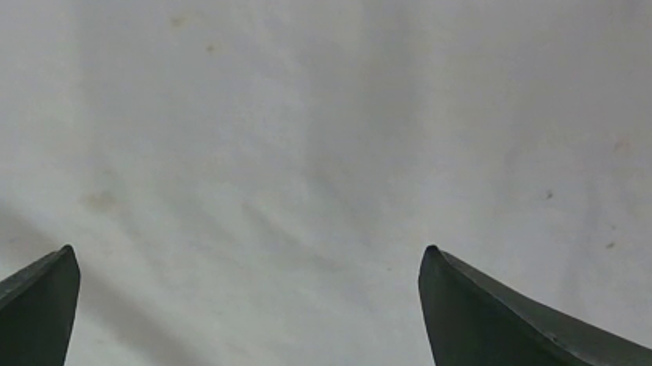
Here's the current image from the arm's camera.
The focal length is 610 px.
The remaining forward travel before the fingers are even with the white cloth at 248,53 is 14.0 cm.
